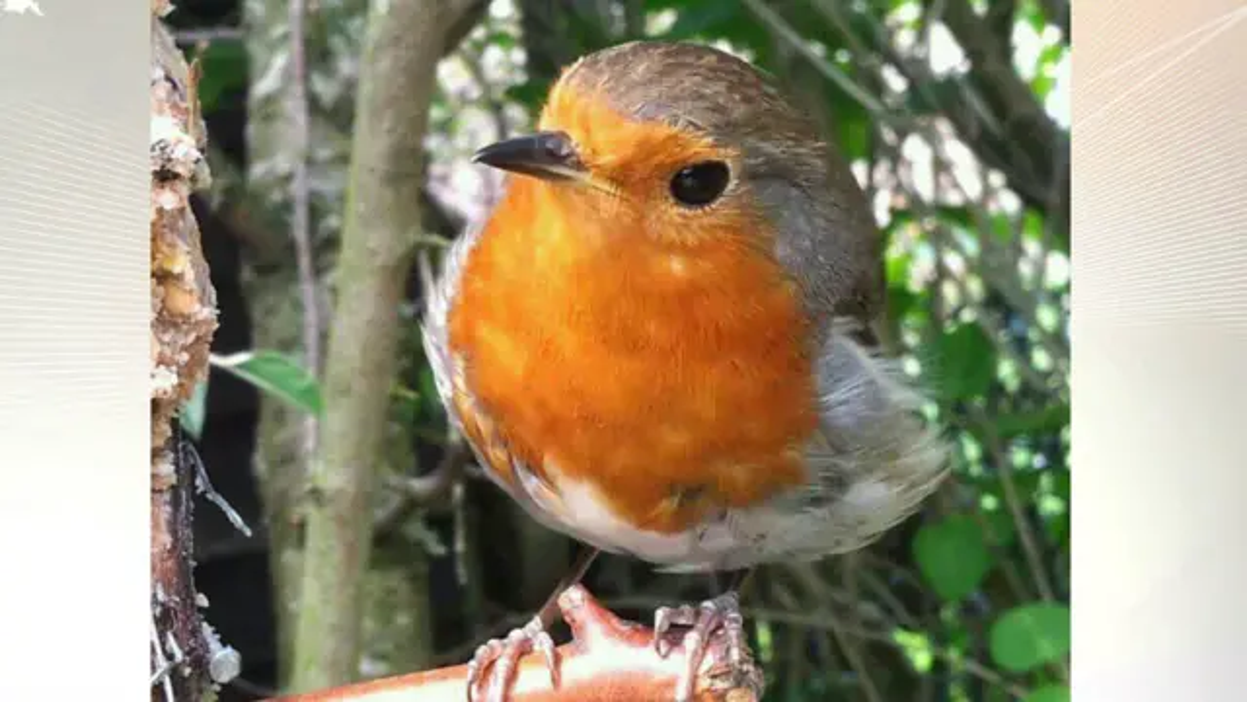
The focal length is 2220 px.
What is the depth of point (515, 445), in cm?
41.9
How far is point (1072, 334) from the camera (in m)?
0.449
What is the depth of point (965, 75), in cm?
44.2
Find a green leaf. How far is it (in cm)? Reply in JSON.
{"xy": [275, 377], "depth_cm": 42.4}
